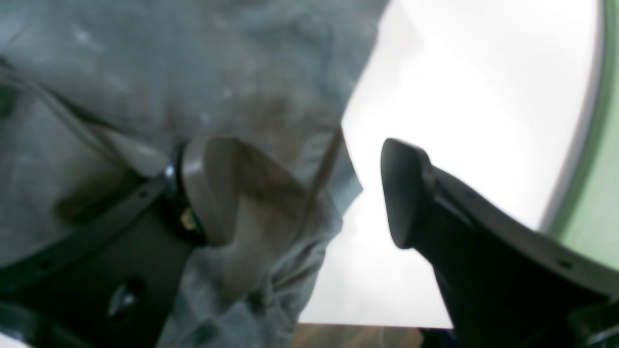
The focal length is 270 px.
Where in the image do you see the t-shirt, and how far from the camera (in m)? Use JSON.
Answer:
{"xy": [194, 72], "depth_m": 0.101}

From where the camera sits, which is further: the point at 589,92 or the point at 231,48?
the point at 589,92

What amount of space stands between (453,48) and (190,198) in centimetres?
13.5

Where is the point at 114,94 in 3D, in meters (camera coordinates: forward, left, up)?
(0.099, 0.074, 0.030)

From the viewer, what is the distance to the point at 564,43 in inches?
5.22

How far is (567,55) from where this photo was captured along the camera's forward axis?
0.441 feet

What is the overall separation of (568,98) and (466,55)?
0.213 feet

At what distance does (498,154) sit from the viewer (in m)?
0.145

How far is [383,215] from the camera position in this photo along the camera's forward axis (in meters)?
0.150

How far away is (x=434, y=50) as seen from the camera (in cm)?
12.8

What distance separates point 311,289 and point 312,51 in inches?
4.94

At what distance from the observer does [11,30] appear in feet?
0.298

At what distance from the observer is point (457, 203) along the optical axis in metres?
0.067

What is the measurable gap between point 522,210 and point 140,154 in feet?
0.661

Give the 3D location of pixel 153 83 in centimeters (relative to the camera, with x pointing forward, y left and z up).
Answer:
(10.1, 6.0, 3.5)

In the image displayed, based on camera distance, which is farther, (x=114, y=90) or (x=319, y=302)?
(x=319, y=302)

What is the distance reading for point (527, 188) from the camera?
152 mm
